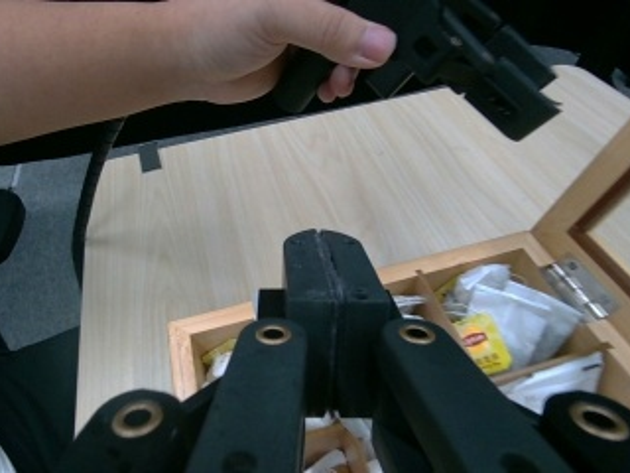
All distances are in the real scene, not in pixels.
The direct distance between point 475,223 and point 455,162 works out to 3.2 inches.
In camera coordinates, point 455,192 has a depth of 16.2 inches.
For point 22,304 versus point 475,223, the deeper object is point 22,304.
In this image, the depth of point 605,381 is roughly 9.0 inches.
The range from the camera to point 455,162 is 17.2 inches.
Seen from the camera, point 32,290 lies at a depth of 41.5 inches.
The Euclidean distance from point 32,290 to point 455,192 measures 43.1 inches.
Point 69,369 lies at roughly 13.7 inches from the camera.
